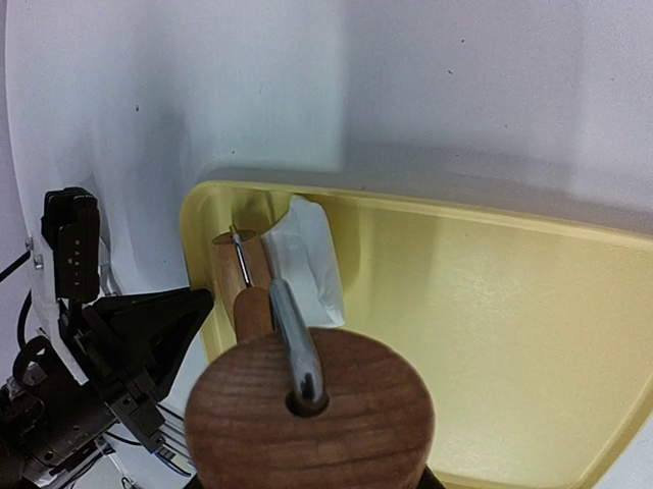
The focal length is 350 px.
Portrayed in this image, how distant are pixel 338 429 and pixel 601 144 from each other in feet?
0.494

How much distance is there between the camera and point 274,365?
74 mm

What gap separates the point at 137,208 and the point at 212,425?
23.6cm

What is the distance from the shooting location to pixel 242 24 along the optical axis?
0.166 metres

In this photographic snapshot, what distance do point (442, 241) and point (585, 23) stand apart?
124 mm

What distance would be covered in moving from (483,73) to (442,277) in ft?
0.320

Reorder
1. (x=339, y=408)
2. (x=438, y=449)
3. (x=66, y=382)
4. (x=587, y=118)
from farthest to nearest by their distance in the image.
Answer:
(x=438, y=449) → (x=66, y=382) → (x=587, y=118) → (x=339, y=408)

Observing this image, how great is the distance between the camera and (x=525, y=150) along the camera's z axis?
132mm

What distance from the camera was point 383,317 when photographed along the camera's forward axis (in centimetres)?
18.3

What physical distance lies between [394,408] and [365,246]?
0.113 m

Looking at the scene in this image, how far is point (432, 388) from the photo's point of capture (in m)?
0.185

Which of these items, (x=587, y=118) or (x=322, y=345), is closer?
(x=322, y=345)

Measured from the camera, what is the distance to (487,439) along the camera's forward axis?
18.2 cm

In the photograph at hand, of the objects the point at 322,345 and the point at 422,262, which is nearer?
the point at 322,345

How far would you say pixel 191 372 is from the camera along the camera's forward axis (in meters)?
0.289

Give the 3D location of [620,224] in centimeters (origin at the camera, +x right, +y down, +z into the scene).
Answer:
(13.3, -0.3, 12.2)

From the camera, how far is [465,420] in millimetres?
183

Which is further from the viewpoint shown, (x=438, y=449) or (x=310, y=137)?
(x=438, y=449)

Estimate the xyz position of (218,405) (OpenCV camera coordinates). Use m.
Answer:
(-0.025, 0.037, 0.064)

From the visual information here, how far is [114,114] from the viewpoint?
228 millimetres

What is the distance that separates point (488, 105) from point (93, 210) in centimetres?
18.2

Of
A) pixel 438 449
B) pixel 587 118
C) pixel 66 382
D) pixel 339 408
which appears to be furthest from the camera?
pixel 438 449

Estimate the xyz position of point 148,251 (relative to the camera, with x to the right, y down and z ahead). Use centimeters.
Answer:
(-15.3, 1.7, 25.6)
